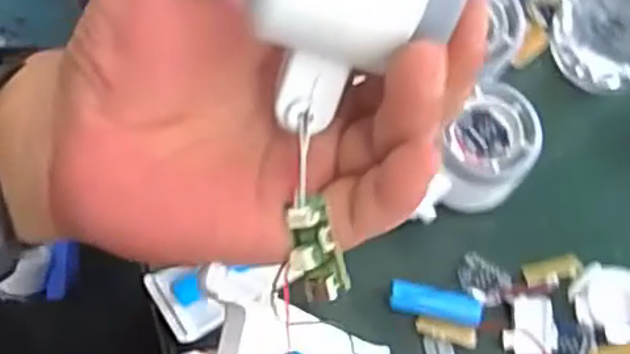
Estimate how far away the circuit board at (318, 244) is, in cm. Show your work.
Edges: (303, 198), (332, 302)
Actual size ~ 3.3 cm
Size in pixels = sqrt((332 - 303)**2 + (302 - 198)**2) = 108 px
Focal length ~ 820 px
Depth = focal length * actual size / size in pixels = 820 * 3.3 / 108 = 25.1 cm
